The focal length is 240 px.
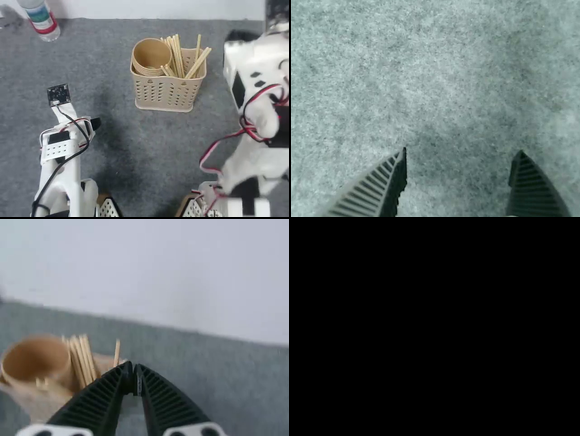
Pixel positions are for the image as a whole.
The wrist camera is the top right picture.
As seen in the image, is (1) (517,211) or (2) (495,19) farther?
(2) (495,19)

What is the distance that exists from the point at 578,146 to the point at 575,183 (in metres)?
0.022

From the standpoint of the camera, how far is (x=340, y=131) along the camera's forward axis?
144 millimetres

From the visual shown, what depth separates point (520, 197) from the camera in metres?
0.089

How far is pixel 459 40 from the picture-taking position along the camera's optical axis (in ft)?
0.508

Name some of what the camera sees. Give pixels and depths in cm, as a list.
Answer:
- grey carpet (415, 65): 15.1 cm

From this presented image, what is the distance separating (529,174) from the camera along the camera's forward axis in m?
0.102

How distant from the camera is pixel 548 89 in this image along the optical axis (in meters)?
0.154

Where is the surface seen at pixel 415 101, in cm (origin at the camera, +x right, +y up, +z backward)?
(-1.2, 0.4, -14.8)

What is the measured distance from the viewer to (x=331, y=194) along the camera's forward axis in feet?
0.456

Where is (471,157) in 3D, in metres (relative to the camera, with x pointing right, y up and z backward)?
(0.022, -0.030, -0.146)

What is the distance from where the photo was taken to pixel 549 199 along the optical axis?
88 mm

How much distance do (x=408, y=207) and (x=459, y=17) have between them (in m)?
0.122

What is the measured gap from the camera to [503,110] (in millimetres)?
150

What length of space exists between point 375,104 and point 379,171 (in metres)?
0.052

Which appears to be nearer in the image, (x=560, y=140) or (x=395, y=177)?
(x=395, y=177)

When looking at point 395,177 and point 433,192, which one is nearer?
point 395,177

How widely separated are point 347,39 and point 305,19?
0.098ft
